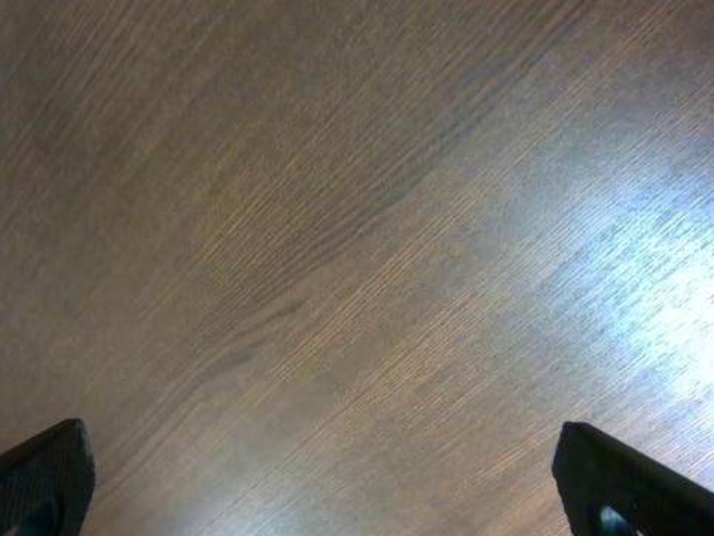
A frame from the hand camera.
How far away does the spot at pixel [366, 96] sit from the point where this was shot? Measure in cm.

28.1

What's the 3D distance the spot at pixel [106, 244] to the spot at pixel [203, 338]? Measure in cm.

8.9

What's the range from the camera to the spot at pixel [677, 39]? Measure in cm.

27.2

distance the spot at pixel [180, 166] and the spot at pixel [677, 39]
Measure in cm.

29.2

What's the camera's distance to the spot at pixel [567, 279]? Measure in cm.

31.1

